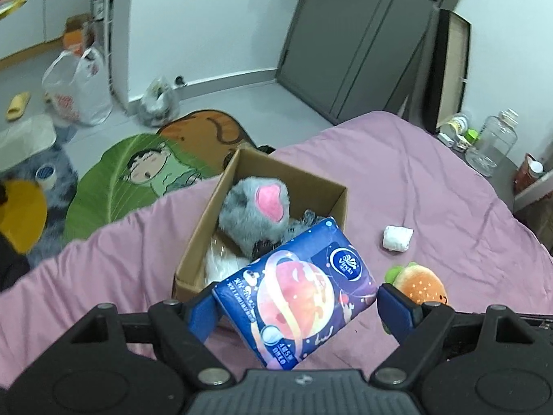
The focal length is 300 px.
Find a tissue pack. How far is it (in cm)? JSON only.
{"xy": [286, 303], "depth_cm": 12.3}
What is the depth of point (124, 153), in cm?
98.7
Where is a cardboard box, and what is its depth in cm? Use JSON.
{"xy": [309, 191], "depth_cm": 40.2}
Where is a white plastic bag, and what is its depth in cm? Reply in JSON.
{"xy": [77, 85], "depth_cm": 82.6}
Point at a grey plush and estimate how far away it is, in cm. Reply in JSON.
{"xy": [255, 233], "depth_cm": 34.5}
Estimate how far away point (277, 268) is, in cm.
12.9
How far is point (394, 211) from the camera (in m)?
0.524
